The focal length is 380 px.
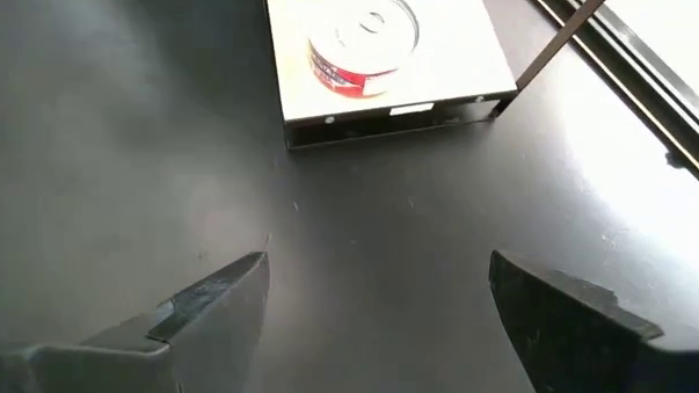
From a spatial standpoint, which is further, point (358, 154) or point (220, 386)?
point (358, 154)

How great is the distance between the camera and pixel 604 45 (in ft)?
1.31

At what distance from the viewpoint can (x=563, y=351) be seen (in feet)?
0.25

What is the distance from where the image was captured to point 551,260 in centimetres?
32.6

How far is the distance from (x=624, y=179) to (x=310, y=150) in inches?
11.89

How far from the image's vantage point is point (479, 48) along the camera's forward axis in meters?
0.34

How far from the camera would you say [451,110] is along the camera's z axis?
13.44 inches

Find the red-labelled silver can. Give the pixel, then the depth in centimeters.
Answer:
[363,38], 28.8 centimeters

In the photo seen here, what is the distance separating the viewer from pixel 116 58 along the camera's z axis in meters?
0.35

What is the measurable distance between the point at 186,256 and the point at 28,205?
0.13 m

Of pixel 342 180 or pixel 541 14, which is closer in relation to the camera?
pixel 342 180

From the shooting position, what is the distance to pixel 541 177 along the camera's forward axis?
1.154ft

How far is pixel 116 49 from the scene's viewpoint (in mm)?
353

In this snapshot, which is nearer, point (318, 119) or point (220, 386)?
point (220, 386)

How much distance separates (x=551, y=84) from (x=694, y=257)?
0.21 m

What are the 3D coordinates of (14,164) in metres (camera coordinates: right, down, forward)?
(-0.276, -0.027, 0.307)

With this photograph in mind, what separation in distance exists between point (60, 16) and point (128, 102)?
120mm

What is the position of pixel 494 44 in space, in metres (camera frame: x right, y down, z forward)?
(0.132, -0.138, 0.343)
